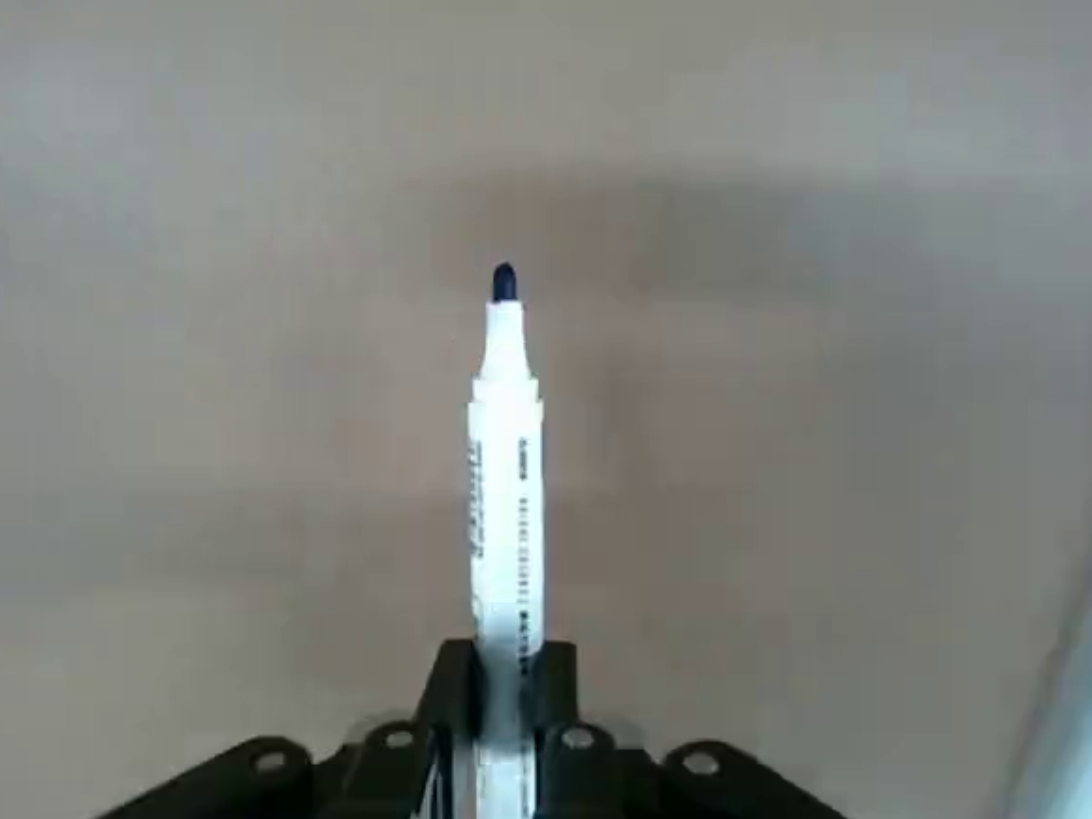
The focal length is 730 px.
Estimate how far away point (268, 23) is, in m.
0.183
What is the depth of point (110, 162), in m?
0.189
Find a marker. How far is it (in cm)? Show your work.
Position in the image: (505, 405)
Opposite edges: (472, 574), (543, 573)
Size in the image = sqrt((543 - 472)^2 + (574 - 573)^2) = 71 px
Actual size ≈ 1.4 cm
Depth = focal length * actual size / size in the image = 730 * 1.4 / 71 = 14.4 cm
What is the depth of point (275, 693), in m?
0.245
